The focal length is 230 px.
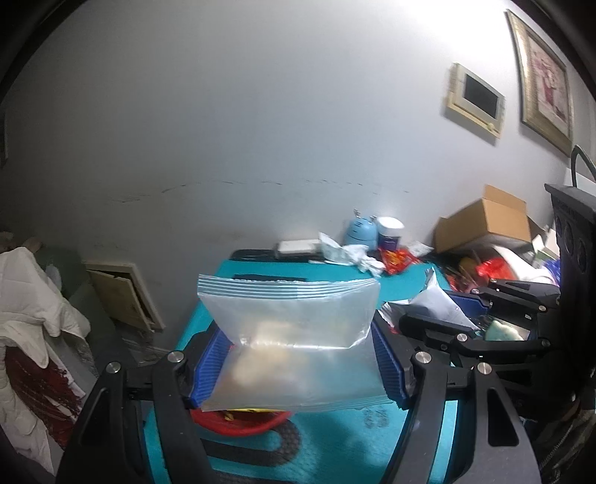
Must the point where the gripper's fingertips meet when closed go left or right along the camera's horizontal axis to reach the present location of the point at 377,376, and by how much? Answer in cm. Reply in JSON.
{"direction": "right", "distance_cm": 4.0}

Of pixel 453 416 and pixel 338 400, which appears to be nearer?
pixel 338 400

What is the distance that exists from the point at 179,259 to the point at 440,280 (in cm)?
79.0

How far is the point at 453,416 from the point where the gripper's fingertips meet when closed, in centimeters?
33.7

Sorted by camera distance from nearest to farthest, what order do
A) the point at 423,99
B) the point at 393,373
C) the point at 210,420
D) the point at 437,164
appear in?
1. the point at 393,373
2. the point at 210,420
3. the point at 423,99
4. the point at 437,164

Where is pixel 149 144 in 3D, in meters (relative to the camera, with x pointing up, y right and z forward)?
(0.310, -0.424, 0.504)

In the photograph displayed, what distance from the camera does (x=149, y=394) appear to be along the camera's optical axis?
0.057 meters

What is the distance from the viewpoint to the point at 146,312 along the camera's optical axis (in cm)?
84.0

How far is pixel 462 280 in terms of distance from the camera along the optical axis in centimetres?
49.2

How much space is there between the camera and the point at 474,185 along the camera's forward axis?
540 mm

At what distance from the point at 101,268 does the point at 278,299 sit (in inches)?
41.27

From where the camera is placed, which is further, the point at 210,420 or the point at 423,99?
the point at 423,99

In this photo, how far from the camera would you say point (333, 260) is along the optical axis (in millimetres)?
575

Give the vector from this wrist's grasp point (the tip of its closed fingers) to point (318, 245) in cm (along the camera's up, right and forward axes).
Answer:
(5.2, 5.8, 47.2)

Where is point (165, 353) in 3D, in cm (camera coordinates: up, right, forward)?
(-55.0, -71.8, 101.1)

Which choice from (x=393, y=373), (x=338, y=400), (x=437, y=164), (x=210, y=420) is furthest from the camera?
(x=437, y=164)

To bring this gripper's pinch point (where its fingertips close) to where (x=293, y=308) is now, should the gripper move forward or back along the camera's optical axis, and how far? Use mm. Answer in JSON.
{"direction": "back", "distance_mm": 26}

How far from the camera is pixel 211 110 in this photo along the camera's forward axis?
46.9cm

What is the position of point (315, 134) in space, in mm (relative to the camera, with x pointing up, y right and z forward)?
(288, 46, 505)

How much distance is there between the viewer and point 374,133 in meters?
0.495

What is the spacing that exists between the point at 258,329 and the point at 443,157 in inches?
26.21

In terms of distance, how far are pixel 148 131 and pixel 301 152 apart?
446 mm

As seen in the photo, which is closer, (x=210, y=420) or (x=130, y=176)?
(x=210, y=420)

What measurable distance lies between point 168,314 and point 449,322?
3.304 ft

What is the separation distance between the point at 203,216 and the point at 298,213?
275 mm

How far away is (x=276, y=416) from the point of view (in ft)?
0.710

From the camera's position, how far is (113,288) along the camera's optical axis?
0.743 metres
